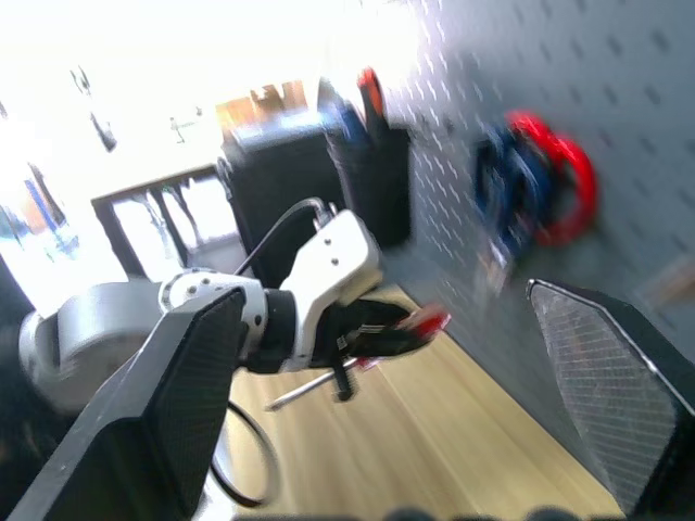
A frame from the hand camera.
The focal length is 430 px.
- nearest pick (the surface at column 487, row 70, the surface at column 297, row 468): The surface at column 487, row 70.
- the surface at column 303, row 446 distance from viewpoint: 0.433 metres.
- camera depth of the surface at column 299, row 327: 0.273 metres.
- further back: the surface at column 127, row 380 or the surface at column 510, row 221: The surface at column 510, row 221.
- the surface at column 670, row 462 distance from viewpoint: 0.064 metres.
